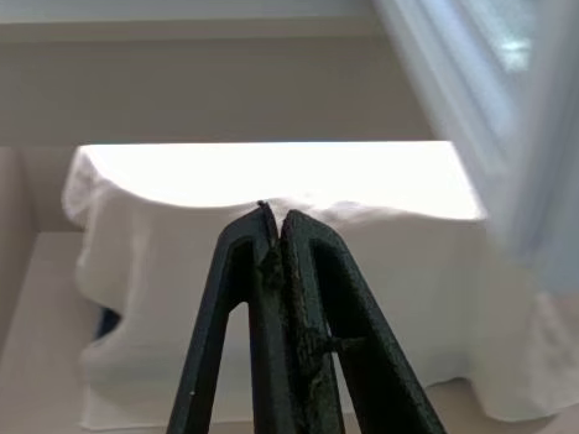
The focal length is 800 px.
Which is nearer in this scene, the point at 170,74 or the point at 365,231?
the point at 170,74

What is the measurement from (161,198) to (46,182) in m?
0.350

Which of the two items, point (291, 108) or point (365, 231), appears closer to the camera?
point (291, 108)

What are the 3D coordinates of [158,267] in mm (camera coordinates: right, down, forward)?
(-136, 52, 810)

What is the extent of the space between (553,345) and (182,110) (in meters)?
0.529

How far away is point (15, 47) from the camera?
0.531 meters

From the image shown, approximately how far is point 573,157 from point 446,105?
0.096 meters

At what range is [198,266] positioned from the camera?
797 millimetres

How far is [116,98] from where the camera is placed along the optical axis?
559 mm

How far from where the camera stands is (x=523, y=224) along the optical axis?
29.8 cm

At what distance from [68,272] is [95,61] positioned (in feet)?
1.802

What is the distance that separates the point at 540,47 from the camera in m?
0.275

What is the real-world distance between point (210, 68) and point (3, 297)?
1.744ft

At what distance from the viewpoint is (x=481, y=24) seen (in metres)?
0.364

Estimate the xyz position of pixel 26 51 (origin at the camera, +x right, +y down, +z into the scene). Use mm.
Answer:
(-178, -112, 534)

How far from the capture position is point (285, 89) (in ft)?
1.839

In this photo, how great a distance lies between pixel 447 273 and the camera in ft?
2.713

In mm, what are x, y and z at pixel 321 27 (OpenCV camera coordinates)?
(18, -122, 534)

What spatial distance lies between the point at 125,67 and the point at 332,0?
0.144m

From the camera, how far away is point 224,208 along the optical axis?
0.775m
